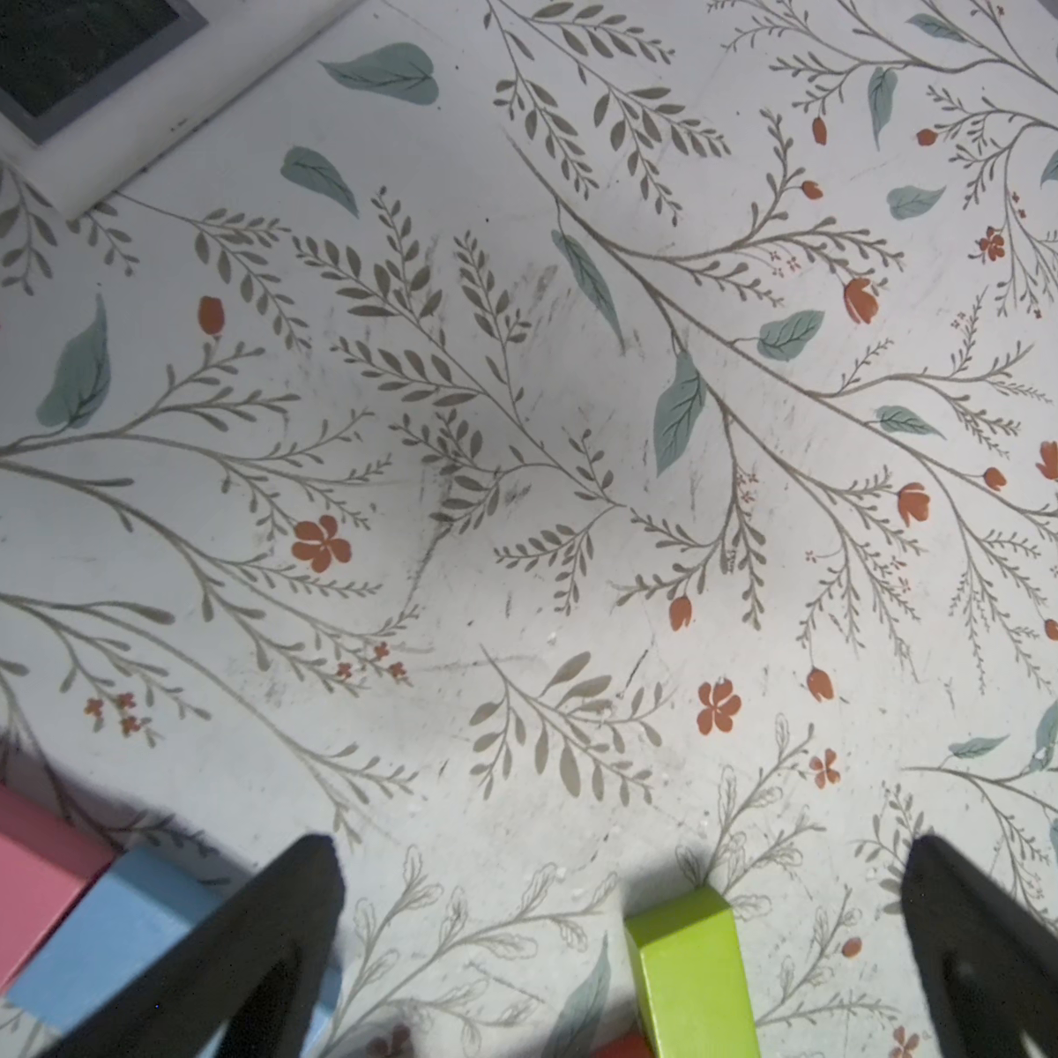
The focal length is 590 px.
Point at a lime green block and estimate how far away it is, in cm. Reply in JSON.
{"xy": [686, 957], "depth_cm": 16.7}
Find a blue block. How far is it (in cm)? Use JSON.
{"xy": [145, 901], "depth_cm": 13.2}
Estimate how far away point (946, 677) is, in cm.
22.0
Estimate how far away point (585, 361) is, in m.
0.190
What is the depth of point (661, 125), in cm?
20.5
